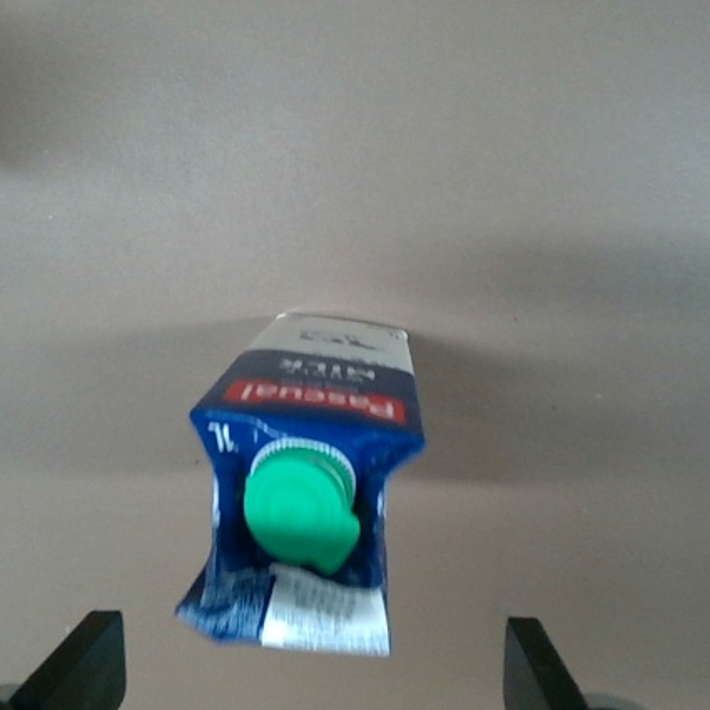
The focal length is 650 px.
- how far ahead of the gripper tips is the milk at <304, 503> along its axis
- 0.015 m
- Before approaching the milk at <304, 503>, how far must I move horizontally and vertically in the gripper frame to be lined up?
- Left 0.004 m / up 0.035 m
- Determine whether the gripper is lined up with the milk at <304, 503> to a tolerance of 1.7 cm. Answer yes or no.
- No
